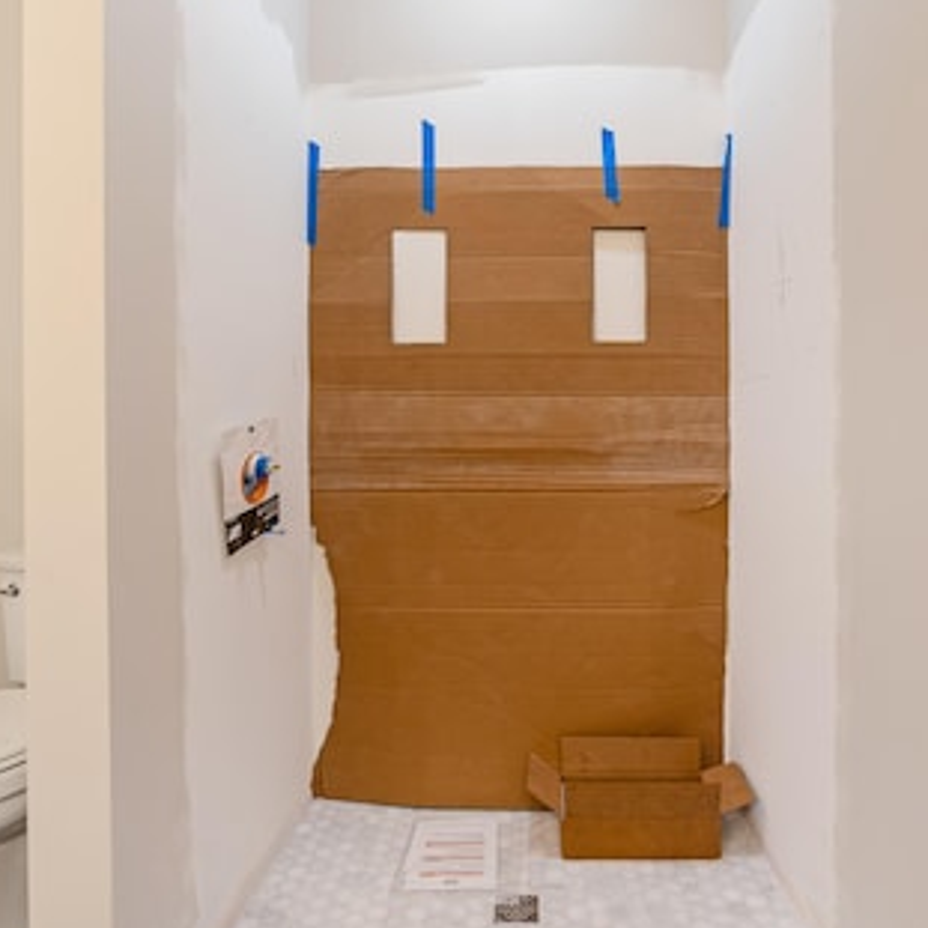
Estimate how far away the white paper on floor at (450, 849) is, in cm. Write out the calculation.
Opposite edges: (405, 854), (499, 854)
Actual span ≈ 23.3 cm
Apparent span = 499 − 405 = 94 px
Focal length ≈ 800 px
Depth = focal length × actual span ÷ apparent span = 800 × 23.3 ÷ 94 = 198.3 cm
